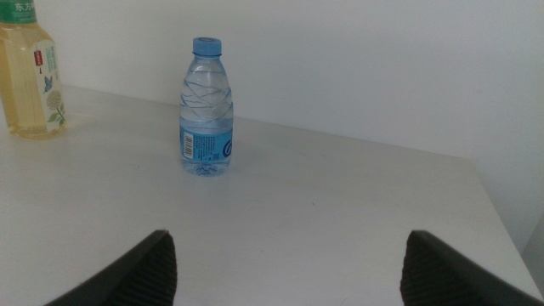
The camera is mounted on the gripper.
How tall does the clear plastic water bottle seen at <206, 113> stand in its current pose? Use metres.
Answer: It stands 0.160 meters high.
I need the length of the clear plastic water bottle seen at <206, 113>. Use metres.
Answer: Around 0.164 meters long.
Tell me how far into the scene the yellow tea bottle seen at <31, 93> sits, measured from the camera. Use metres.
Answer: I'd estimate 0.487 meters.
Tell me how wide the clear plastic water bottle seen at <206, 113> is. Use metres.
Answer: Roughly 0.060 meters.
